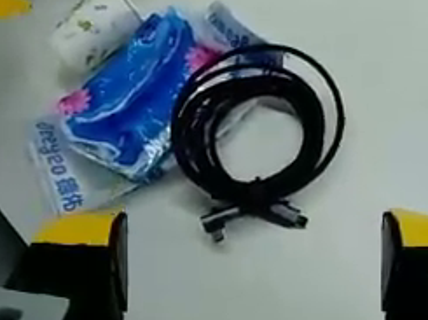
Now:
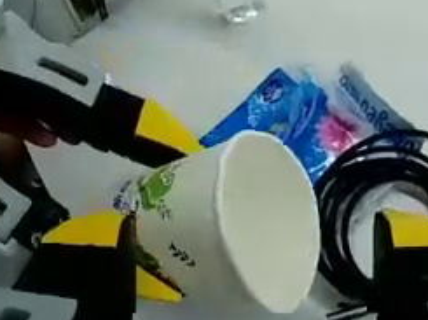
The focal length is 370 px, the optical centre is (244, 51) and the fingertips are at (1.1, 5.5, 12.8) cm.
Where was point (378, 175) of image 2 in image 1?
[243, 92]
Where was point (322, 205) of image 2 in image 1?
[186, 119]
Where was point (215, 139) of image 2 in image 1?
[99, 80]
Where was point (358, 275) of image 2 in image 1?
[229, 180]
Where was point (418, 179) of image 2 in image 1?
[281, 92]
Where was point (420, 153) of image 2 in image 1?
[282, 68]
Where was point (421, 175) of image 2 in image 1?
[284, 88]
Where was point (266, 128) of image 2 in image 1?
[141, 64]
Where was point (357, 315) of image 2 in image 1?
[230, 216]
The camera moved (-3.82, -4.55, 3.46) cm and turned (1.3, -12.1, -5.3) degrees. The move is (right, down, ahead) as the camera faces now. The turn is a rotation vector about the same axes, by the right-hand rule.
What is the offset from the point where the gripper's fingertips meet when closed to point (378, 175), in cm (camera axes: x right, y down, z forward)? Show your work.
Match in image 1: (243, 92)
Lens distortion: too large to triangulate
Depth by eye: about 22.3 cm
Right of the camera: about 8.9 cm
Down from the camera: about 8.2 cm
From the fingertips = (right, down, depth) - fingertips = (8.9, 8.2, 22.3) - (1.1, 5.5, 12.8) = (7.8, 2.7, 9.5) cm
Between the fingers? no
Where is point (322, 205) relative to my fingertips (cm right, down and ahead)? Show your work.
Match in image 1: (186, 119)
Lens distortion: too large to triangulate
Depth by eye: about 21.5 cm
Right of the camera: about 4.9 cm
Down from the camera: about 9.7 cm
From the fingertips = (right, down, depth) - fingertips = (4.9, 9.7, 21.5) - (1.1, 5.5, 12.8) = (3.8, 4.2, 8.7) cm
Between the fingers? no
